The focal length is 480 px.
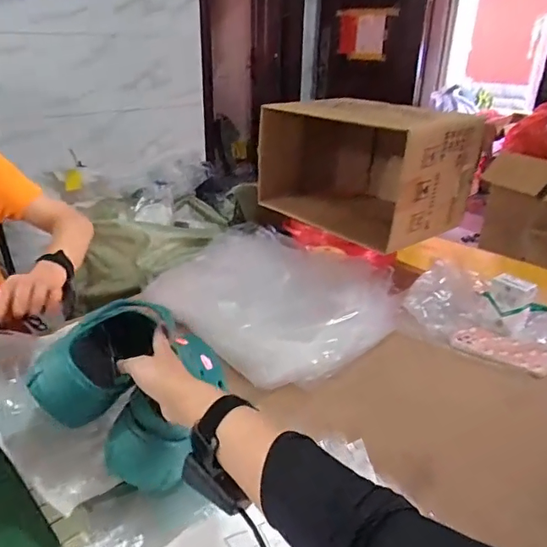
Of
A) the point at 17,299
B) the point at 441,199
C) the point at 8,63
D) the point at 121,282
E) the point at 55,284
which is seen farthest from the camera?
the point at 8,63

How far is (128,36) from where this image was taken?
213.7 cm

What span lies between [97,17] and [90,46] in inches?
4.81

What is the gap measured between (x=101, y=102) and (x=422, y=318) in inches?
74.34

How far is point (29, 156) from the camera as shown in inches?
84.99

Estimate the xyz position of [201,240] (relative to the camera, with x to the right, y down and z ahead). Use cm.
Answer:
(-16.7, -7.7, 110.8)

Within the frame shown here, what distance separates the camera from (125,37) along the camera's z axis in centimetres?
213.4

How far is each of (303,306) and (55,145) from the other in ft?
5.635

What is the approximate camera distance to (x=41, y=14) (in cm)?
199.4

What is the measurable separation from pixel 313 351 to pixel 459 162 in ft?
1.522

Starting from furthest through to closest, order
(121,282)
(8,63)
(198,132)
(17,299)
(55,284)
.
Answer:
(198,132)
(8,63)
(121,282)
(55,284)
(17,299)

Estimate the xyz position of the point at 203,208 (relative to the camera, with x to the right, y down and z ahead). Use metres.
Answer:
(-0.199, -0.185, 1.372)

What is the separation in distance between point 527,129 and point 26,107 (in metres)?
2.101

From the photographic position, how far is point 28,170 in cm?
216.2

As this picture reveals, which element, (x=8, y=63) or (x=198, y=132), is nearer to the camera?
(x=8, y=63)

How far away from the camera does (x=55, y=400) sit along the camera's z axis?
0.501 m

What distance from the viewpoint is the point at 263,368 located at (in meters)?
0.767

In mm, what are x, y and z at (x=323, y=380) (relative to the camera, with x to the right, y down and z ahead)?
(78, 166, 748)

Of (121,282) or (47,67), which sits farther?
(47,67)

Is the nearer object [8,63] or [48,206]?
[48,206]

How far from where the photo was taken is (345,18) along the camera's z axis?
255.2 cm

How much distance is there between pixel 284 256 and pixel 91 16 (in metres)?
1.655

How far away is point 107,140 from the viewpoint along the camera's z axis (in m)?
2.250
